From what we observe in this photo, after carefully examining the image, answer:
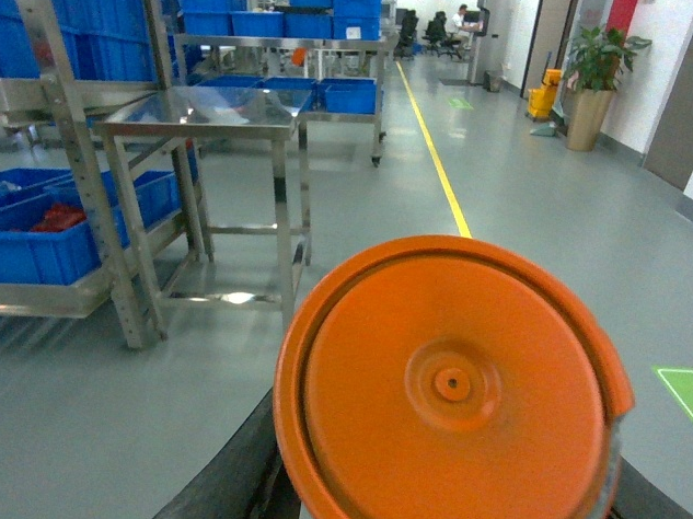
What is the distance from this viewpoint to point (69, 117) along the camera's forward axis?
3.695ft

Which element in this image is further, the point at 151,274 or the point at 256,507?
the point at 151,274

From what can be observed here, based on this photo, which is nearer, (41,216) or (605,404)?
(605,404)

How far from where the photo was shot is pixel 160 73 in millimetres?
1658

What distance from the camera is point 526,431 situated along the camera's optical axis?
65mm

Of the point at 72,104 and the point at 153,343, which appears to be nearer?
the point at 72,104

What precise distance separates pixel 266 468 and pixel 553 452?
4.3cm

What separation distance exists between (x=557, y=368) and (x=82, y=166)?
1.375 m

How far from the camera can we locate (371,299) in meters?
0.067

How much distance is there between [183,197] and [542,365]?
2.006m

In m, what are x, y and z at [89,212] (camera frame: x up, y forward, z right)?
(0.132, 1.265, -0.733)

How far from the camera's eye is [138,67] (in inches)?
63.72

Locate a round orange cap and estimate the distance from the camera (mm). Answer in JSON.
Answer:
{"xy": [449, 380], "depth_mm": 66}

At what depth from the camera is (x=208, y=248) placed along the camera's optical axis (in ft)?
6.737

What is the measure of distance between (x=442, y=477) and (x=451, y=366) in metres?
0.016

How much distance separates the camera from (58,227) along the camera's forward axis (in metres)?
1.500

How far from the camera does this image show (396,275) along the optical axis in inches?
2.64

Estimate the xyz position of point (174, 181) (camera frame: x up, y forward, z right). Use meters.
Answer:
(0.355, 2.016, -0.779)
